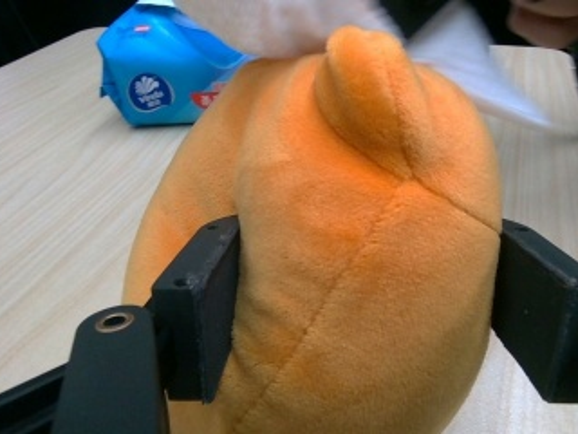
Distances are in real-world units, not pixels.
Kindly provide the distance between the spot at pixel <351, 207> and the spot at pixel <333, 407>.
approximately 3.6cm
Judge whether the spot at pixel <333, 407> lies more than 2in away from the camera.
yes
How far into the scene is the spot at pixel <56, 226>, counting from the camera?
approximately 25.3cm
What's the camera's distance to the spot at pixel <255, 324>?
approximately 7.7cm
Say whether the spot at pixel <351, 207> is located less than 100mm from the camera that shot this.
yes
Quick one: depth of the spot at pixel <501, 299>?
approximately 8.1cm
